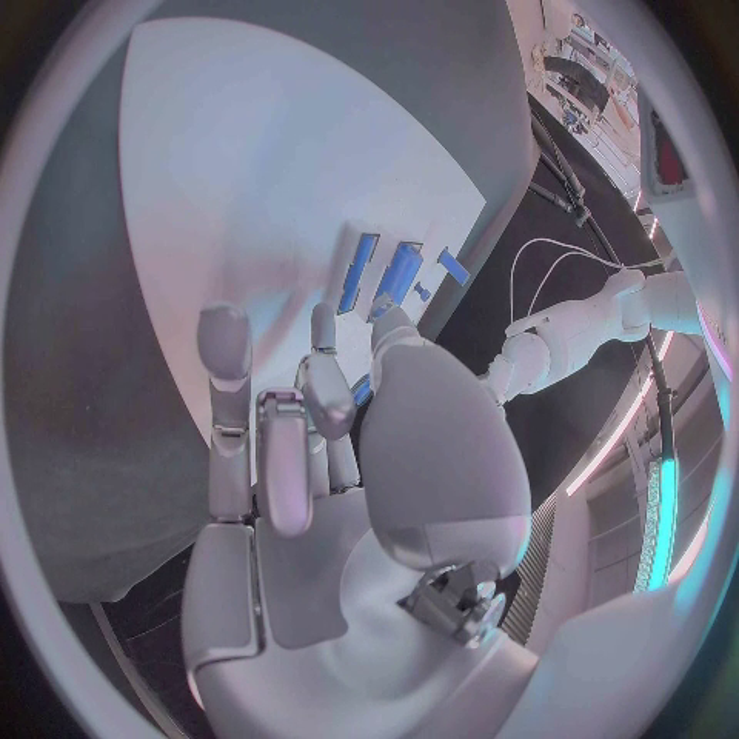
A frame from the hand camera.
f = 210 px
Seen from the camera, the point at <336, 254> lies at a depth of 5 inches.
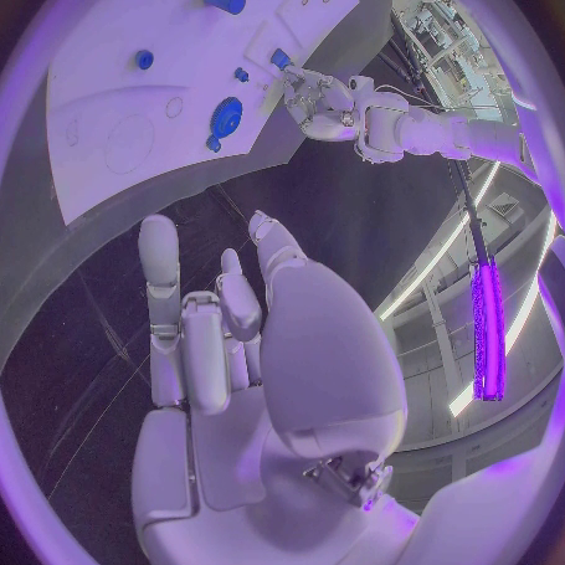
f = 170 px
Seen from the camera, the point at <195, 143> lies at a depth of 8 inches.
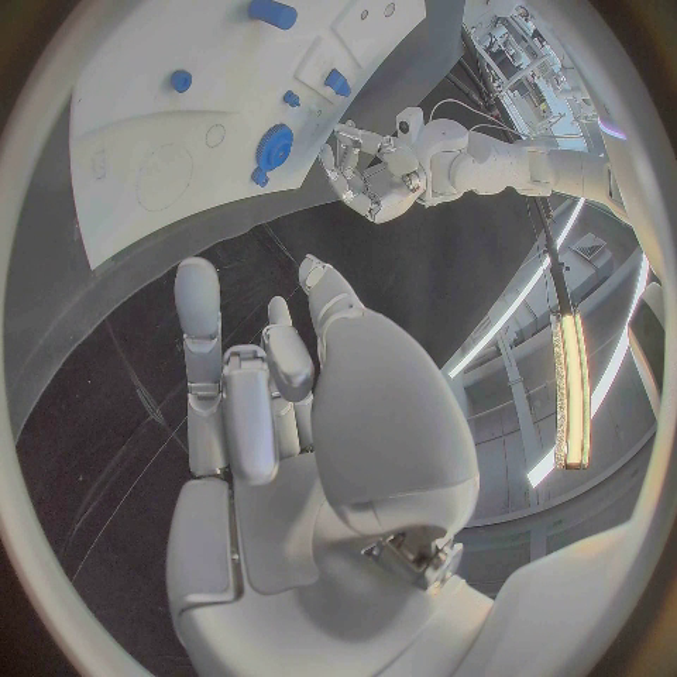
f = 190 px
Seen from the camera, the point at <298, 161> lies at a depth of 12 inches.
